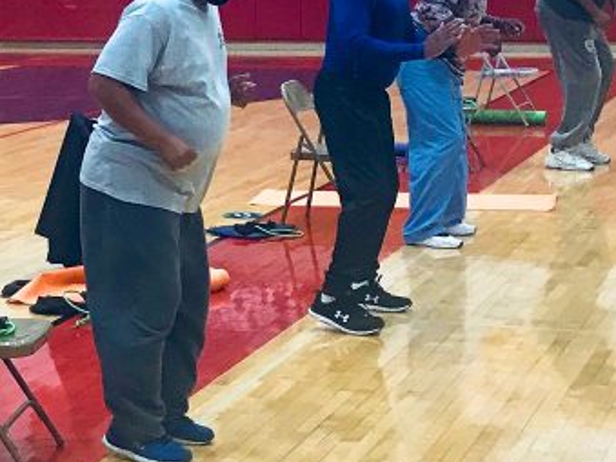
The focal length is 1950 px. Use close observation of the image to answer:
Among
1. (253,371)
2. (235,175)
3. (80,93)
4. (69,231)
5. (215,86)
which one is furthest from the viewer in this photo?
(80,93)

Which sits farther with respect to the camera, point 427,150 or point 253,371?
point 427,150

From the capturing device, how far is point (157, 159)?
6.29 meters

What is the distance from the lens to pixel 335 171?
8.25 meters

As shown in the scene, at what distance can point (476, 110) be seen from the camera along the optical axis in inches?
663

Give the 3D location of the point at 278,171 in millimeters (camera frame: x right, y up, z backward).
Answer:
(-213, 426, -14180)

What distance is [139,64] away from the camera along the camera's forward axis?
20.3 feet

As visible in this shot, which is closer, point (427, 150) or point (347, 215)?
point (347, 215)

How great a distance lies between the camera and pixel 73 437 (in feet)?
22.9

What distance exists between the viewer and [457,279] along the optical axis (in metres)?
10.1

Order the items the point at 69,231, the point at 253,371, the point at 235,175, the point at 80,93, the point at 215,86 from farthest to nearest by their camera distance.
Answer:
1. the point at 80,93
2. the point at 235,175
3. the point at 69,231
4. the point at 253,371
5. the point at 215,86

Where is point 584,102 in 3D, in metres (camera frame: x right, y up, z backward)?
(1.89, 0.88, -13.77)

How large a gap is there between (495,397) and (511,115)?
31.3ft

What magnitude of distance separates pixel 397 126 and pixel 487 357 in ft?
28.7

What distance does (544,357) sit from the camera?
27.2 feet

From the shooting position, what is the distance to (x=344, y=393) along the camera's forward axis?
7.64 m

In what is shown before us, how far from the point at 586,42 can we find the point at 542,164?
4.59ft

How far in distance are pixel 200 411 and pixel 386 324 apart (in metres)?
1.80

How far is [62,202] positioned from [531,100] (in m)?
9.96

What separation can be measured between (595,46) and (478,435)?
684cm

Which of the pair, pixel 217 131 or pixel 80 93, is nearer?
pixel 217 131

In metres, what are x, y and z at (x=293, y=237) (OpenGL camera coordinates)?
(-0.09, -0.04, -11.42)

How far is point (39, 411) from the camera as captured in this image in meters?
6.74
